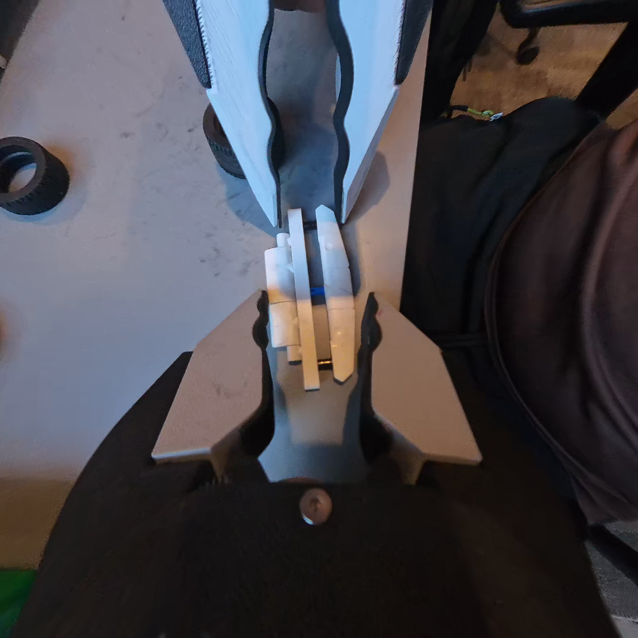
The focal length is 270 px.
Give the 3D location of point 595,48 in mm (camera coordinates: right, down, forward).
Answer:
(1031, -1010, 998)

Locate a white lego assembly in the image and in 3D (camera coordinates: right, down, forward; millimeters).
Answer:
(305,310), at (-7, -4, 146)

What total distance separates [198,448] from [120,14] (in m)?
0.29

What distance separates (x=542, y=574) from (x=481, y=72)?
1446 millimetres

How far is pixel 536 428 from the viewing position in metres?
0.23

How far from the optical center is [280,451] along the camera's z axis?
141 mm

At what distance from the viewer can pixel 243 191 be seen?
0.543 feet

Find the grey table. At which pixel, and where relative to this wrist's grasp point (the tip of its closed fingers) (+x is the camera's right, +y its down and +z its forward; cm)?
(103, 276), offset (-12.5, -1.0, 0.4)

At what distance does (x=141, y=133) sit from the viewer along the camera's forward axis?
17.1cm

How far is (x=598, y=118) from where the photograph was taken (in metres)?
0.25

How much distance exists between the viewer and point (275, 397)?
0.15 meters

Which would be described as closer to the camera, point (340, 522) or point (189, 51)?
point (340, 522)

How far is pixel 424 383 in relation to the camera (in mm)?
80

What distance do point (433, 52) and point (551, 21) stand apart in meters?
0.64

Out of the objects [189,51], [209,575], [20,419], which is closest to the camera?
[209,575]

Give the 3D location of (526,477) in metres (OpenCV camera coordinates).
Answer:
(0.045, 0.034, 0.058)

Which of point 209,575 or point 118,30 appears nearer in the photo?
point 209,575

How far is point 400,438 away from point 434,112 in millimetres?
1113

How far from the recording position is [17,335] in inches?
5.90
